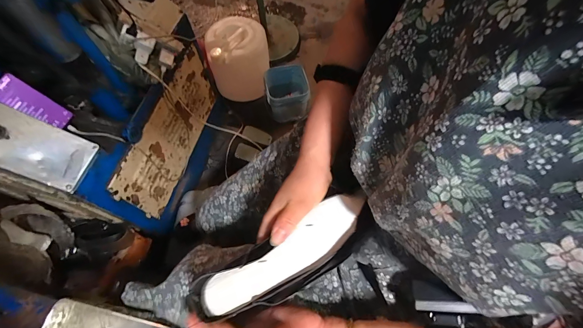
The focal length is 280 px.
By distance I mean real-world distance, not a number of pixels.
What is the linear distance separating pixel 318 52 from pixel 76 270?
1.645 m

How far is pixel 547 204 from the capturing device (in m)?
0.151

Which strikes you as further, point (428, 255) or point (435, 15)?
point (428, 255)

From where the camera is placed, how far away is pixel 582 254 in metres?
0.143

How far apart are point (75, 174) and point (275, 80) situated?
39.75 inches

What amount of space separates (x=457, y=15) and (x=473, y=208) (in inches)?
5.31

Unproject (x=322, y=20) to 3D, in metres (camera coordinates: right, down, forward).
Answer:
(0.210, -0.967, 1.881)

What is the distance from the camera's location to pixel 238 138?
4.289 feet

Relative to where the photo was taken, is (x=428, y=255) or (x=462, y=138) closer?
(x=462, y=138)

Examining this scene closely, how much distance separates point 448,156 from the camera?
7.56 inches

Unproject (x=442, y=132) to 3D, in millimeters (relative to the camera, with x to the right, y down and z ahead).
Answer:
(104, -22, 191)

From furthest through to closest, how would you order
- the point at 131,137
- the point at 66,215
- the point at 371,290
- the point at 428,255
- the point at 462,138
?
the point at 66,215, the point at 131,137, the point at 371,290, the point at 428,255, the point at 462,138

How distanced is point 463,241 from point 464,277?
38mm

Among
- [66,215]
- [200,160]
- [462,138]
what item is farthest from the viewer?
[200,160]

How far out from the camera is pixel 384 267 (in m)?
0.329

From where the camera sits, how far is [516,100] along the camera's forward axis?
0.504 feet

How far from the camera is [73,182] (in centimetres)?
65.4

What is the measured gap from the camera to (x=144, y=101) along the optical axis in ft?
2.697

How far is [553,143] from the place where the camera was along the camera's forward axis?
147 mm

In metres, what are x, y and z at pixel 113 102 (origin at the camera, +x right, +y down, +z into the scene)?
(-0.539, -0.187, 0.847)

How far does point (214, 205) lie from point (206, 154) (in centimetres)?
80.7

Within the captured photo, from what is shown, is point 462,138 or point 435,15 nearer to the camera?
point 462,138

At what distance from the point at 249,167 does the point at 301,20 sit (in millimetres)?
1707
